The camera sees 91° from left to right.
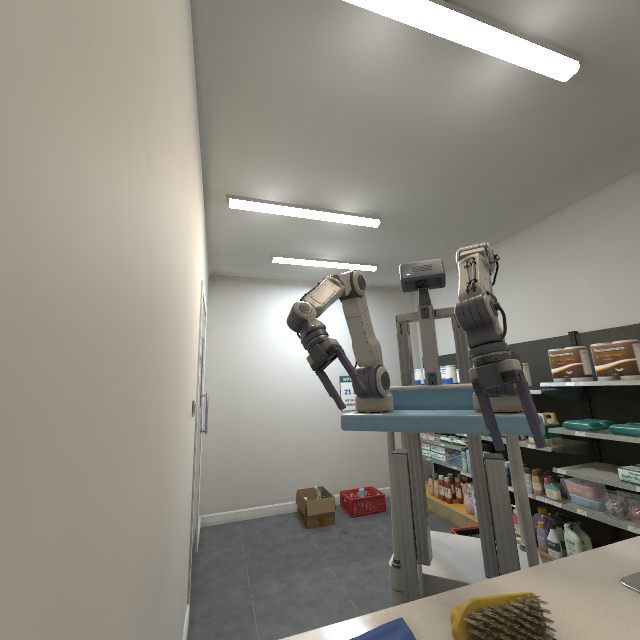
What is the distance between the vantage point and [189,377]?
4.938 ft

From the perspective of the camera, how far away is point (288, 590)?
79.90 inches

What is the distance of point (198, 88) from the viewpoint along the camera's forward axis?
4.564 feet

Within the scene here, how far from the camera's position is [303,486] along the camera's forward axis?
11.192 feet

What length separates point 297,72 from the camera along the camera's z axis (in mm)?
1338

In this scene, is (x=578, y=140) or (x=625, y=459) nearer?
(x=578, y=140)

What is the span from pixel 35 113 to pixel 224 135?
5.525 feet

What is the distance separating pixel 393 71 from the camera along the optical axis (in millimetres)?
1350

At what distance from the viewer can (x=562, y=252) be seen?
8.186ft

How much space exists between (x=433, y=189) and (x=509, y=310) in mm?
1489

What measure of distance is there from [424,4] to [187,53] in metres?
0.825

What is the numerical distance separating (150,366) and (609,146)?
262.7cm

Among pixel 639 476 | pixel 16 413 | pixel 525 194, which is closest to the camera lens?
pixel 16 413

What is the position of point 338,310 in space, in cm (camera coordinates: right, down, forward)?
(23.6, -12.1, 399.5)

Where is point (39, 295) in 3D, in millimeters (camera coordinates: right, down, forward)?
(-208, -18, 231)

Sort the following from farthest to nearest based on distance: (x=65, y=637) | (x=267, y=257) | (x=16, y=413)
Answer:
1. (x=267, y=257)
2. (x=65, y=637)
3. (x=16, y=413)

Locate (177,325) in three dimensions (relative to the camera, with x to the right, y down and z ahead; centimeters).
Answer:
(-46.0, 1.8, 100.9)

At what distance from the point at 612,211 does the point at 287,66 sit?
7.769 ft

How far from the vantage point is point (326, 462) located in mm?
3542

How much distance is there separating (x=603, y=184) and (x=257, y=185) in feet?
7.927

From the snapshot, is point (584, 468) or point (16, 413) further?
point (584, 468)

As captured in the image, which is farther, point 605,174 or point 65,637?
point 605,174

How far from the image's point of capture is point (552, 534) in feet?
6.785
